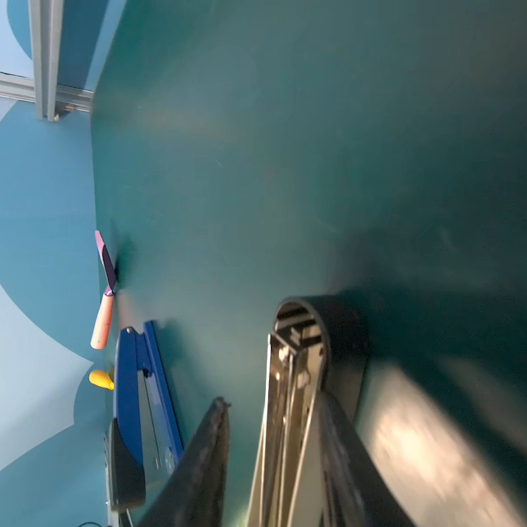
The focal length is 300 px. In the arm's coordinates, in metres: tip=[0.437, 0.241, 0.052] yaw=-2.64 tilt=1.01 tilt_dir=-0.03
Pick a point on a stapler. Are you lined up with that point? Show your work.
Stapler: at (281, 434)
Where the gripper would land, going straight down: (294, 396)
Offset right in the image ≈ -0.005 m
Offset up in the image ≈ -0.015 m
Image right, in the arm's axes = (cos(yaw), sin(yaw)) = (cos(-2.64), sin(-2.64)) = (-0.877, -0.481)
Image up, in the arm's axes = (-sin(yaw), cos(yaw)) = (0.481, -0.877)
Move = offset right · image right + offset up · image up = -0.005 · (-0.877, -0.481) + (-0.015) · (0.481, -0.877) = (-0.003, 0.016) m
Goal = tip + move = (0.437, 0.241) + (-0.003, 0.016) = (0.434, 0.257) m
Length of the move = √((-0.003)² + 0.016²) = 0.016 m
Lined up (within 0.02 m)? 0.016 < 0.02, so yes
